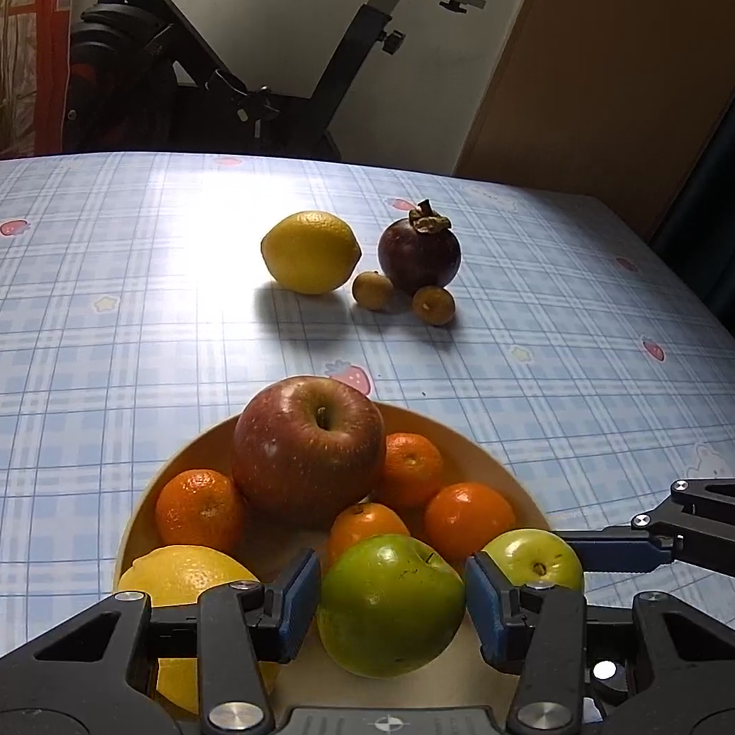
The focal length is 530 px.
Prompt: Which direction, right or left, should a viewer glance to move from the lemon over to the mangosteen in this picture? Answer in JSON.
Response: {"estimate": "right"}

Prompt: Which image direction, right or left, takes a centred tool away from the lemon? Answer in JSON.
Response: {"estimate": "right"}

Prompt: Subtracting the camera distance of the mangosteen from that of the lemon, is the result negative or positive? Answer in JSON.
Response: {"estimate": "negative"}

Prompt: To line the mangosteen up horizontally with the red apple at x=308, y=450 in the image, which way should it slide, left or right? Answer in JSON.
Response: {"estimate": "left"}

Prompt: If a photographer sorted just the red apple at x=308, y=450 and the mangosteen into near and far layers, would the mangosteen go in the foreground or the background? Answer in JSON.
Response: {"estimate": "the background"}

